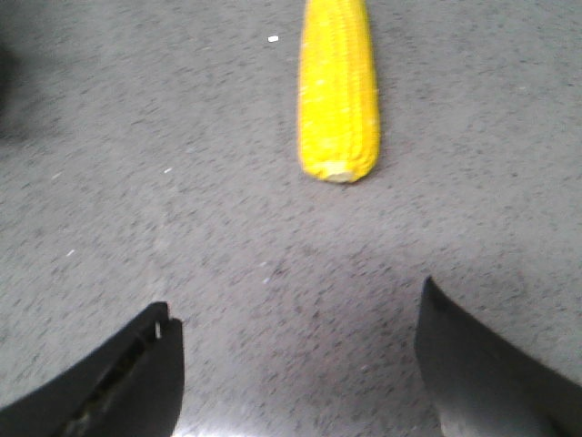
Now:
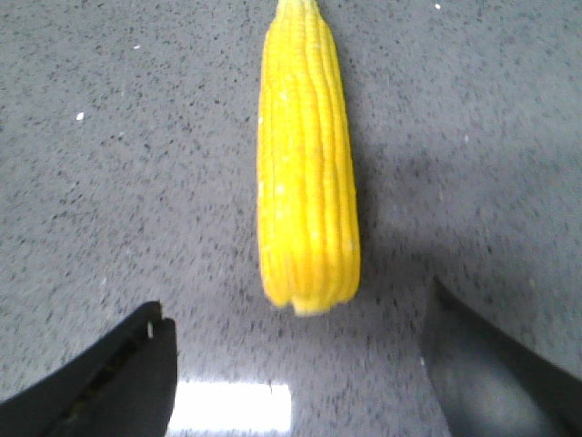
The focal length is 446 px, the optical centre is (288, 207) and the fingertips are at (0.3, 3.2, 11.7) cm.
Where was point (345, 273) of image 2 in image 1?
[367, 141]
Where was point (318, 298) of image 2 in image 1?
[345, 159]
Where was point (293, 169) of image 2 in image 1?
[330, 68]
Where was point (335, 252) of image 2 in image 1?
[359, 124]
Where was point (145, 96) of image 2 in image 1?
[211, 42]
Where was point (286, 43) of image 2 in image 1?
out of view
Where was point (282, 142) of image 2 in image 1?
[321, 52]
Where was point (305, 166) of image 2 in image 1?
[338, 66]
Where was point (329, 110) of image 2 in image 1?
[358, 33]
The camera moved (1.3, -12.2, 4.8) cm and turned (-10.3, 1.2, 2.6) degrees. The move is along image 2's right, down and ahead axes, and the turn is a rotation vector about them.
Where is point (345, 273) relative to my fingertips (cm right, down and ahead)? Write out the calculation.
Match in image 1: (367, 141)
Lens distortion: small
Without the rotation = (367, 141) rotated by (10.3, -1.2, -2.6) degrees = (356, 53)
Parallax in y = 53 - 273 = -220 px
Pixels from centre = 53 - 207 = -154 px
Depth = (focal length * move down - pixels from centre * move ahead) / parallax = (446 * (-12.2) - (-154) * 4.8) / (-220) = (-5441.2 - (-739.2)) / (-220) = -4702 / (-220) = 21.4 cm
Right of the camera = (x - centre x) * depth / focal length = (345 - 288) * 21.4 / 446 = 2.7 cm
Down from the camera = (y - centre y) * depth / focal length = (273 - 207) * 21.4 / 446 = 3.2 cm
Offset = (right, down, depth) - fingertips = (2.7, 3.2, 21.4) - (0.3, 3.2, 11.7) = (2.4, 0.0, 9.7) cm
Between the fingers? no
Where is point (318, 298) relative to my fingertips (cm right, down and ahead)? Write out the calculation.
Match in image 1: (345, 159)
Lens distortion: small
Without the rotation = (345, 159) rotated by (10.3, -1.2, -2.6) degrees = (333, 73)
Parallax in y = 73 - 298 = -225 px
Pixels from centre = 73 - 207 = -134 px
Depth = (focal length * move down - pixels from centre * move ahead) / parallax = (446 * (-12.2) - (-134) * 4.8) / (-225) = (-5441.2 - (-643.2)) / (-225) = -4798 / (-225) = 21.3 cm
Right of the camera = (x - centre x) * depth / focal length = (318 - 288) * 21.3 / 446 = 1.4 cm
Down from the camera = (y - centre y) * depth / focal length = (298 - 207) * 21.3 / 446 = 4.3 cm
Offset = (right, down, depth) - fingertips = (1.4, 4.3, 21.3) - (0.3, 3.2, 11.7) = (1.1, 1.1, 9.6) cm
Between the fingers? no
